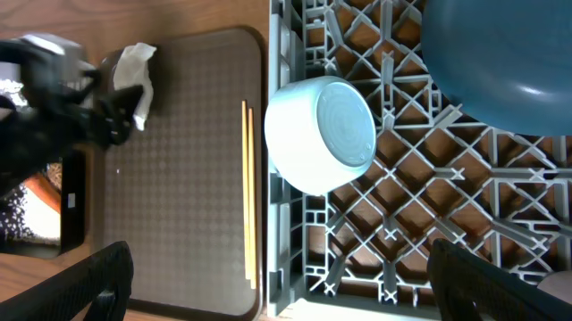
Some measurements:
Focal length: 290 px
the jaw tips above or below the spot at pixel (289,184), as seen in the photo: below
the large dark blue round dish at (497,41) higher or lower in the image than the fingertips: higher
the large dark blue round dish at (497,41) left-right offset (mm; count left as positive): -166
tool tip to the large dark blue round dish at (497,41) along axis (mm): 172
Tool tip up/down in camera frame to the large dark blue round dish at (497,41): up
